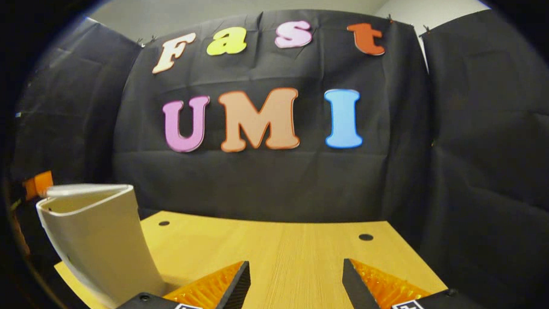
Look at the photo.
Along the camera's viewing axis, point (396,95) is 79.2 centimeters out.
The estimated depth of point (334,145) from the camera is 82.7 centimeters.
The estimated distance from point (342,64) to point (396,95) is 30.6 centimeters.
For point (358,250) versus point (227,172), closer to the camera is point (358,250).
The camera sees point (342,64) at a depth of 84.8 centimeters.
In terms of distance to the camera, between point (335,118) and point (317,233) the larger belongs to point (335,118).
